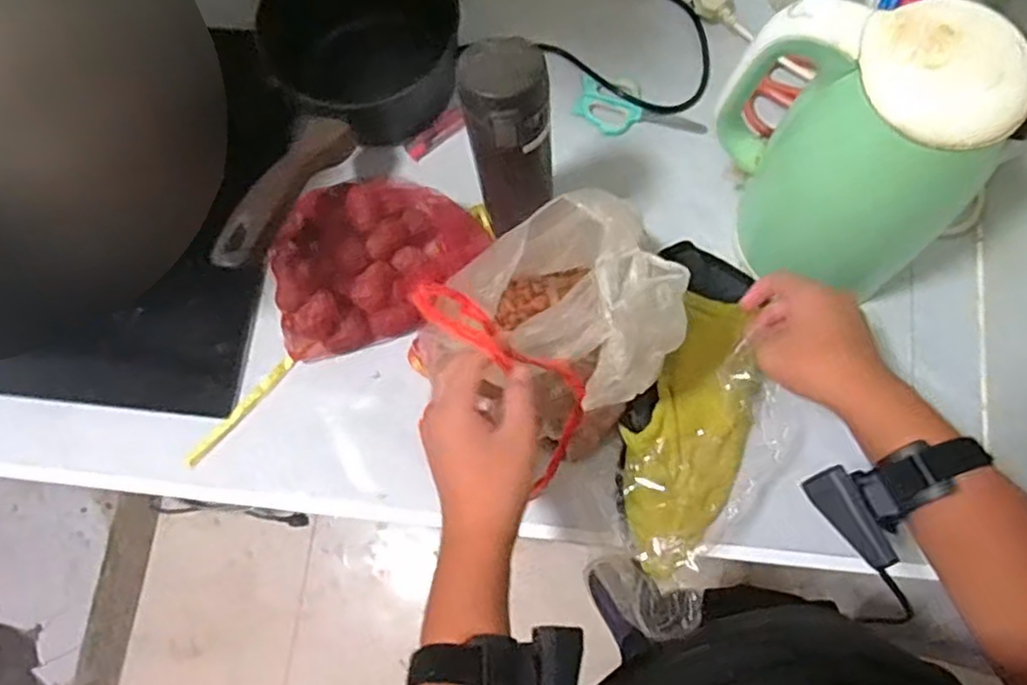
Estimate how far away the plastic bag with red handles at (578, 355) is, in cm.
52.4
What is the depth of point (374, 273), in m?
0.611
